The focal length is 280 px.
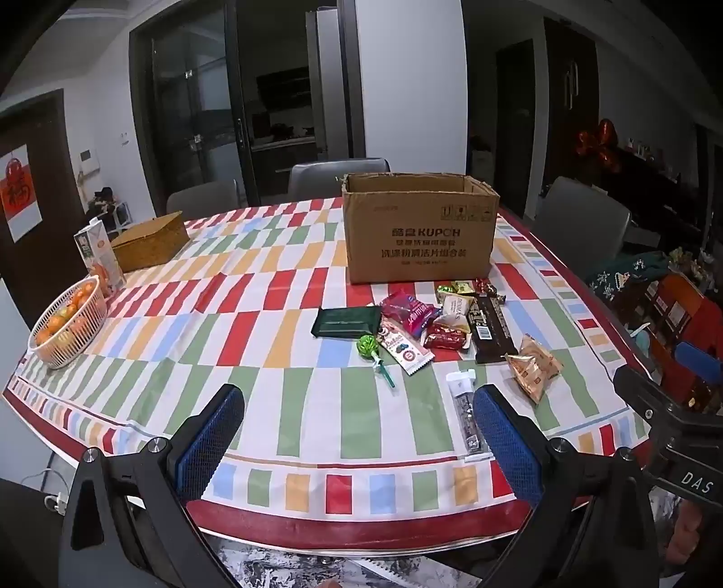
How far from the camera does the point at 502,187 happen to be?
297.7 cm

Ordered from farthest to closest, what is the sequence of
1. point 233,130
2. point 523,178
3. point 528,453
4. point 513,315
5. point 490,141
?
point 490,141, point 523,178, point 233,130, point 513,315, point 528,453

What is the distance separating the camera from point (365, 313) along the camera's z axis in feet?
1.205

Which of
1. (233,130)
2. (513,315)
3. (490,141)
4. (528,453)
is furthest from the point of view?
(490,141)

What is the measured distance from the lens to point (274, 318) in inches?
15.68

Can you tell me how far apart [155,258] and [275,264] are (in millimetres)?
383

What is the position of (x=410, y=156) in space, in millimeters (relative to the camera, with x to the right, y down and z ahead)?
(297, -862, 1403)

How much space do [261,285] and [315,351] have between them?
196 millimetres

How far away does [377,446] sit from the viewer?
239 millimetres

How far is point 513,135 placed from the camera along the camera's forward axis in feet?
7.969

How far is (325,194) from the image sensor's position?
3.048 ft

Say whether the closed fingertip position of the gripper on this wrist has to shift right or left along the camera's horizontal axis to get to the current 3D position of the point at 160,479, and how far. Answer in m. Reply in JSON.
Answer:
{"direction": "left", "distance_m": 0.052}

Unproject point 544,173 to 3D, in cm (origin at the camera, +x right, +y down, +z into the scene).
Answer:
(176.7, -128.2, 197.9)

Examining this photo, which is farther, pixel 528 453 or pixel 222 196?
pixel 222 196

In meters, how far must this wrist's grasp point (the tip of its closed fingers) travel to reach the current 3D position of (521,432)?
0.079

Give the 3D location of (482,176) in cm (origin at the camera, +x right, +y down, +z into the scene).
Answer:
(166.5, -175.5, 316.0)

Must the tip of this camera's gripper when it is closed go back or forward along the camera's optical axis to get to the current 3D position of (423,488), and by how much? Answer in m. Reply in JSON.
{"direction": "forward", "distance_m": 0.071}

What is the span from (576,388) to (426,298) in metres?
0.256

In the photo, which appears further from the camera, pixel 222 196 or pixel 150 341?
pixel 222 196

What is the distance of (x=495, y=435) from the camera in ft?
0.278

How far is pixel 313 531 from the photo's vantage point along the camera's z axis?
0.175 meters

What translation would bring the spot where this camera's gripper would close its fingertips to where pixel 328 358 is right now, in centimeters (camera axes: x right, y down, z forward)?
(-3.6, 2.7, 20.2)

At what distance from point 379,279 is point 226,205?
2.462 feet

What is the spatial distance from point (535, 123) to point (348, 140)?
2061mm

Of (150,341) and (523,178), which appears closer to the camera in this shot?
(150,341)

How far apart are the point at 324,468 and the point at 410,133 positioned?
5.229 feet

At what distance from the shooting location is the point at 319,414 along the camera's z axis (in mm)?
273
